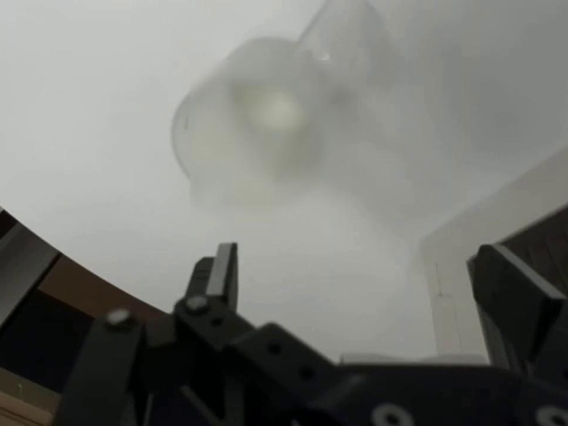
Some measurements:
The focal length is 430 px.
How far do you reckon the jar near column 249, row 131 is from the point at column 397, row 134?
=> Around 4.2 inches
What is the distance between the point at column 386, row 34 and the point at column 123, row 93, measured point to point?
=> Around 7.4 inches
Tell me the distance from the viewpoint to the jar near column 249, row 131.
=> Around 12.7 inches
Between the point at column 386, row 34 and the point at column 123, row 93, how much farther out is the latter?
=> Around 2.2 inches
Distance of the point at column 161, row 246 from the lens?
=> Around 16.7 inches
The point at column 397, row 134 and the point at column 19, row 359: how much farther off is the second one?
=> Around 17.1 inches
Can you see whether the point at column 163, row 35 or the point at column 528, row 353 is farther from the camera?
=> The point at column 163, row 35
